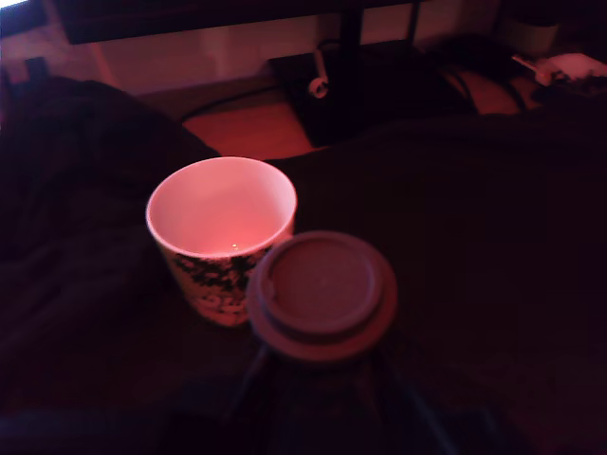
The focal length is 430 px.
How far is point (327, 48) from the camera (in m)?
0.499
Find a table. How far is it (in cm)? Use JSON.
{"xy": [493, 238], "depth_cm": 31.8}
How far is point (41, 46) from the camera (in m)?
0.412
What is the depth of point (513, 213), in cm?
33.4
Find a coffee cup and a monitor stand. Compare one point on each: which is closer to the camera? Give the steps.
Coffee cup: pixel (221, 222), depth ~ 28.8 cm
Monitor stand: pixel (346, 89), depth ~ 46.4 cm
Compare the depths: 28.8 < 46.4
Answer: coffee cup
